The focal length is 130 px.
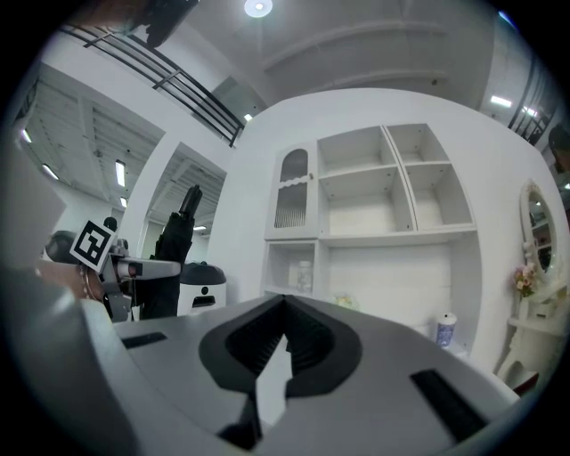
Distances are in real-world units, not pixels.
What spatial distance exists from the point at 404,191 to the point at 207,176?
293.2 centimetres

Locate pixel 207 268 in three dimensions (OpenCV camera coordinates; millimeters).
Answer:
(-533, 266, 807)

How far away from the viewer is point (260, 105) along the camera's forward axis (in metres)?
3.058

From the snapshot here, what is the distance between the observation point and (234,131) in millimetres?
2193

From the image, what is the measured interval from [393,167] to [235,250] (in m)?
1.316

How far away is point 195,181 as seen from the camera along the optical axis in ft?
8.013

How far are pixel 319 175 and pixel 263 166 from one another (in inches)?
35.66

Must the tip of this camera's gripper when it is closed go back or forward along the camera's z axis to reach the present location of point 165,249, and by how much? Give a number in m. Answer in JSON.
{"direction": "forward", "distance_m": 0.082}

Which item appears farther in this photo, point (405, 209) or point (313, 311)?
point (405, 209)

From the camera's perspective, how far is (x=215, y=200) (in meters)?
3.332

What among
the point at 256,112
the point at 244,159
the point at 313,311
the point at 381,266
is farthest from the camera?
the point at 256,112

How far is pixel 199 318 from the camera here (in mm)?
63

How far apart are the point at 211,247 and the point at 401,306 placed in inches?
70.26

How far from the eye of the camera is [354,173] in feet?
1.928

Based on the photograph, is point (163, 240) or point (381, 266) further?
point (381, 266)

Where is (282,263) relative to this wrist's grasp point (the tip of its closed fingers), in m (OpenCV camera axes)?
(-0.020, 0.159, 0.708)

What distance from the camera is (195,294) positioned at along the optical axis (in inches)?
26.53

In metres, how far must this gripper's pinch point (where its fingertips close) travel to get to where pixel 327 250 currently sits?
0.644

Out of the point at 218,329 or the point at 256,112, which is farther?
the point at 256,112

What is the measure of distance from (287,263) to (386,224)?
646mm

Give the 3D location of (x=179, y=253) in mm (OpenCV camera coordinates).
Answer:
(-196, 44, 203)

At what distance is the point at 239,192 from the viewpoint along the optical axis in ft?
4.803

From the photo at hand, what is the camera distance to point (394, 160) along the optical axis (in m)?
0.491

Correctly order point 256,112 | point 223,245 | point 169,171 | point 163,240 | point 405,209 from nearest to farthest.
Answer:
point 163,240 → point 405,209 → point 223,245 → point 169,171 → point 256,112

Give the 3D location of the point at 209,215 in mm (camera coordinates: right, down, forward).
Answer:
(-2775, -468, 4400)

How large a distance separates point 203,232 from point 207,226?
55.8 cm

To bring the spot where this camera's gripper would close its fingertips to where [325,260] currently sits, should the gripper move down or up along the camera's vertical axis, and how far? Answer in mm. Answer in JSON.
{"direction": "down", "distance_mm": 108}
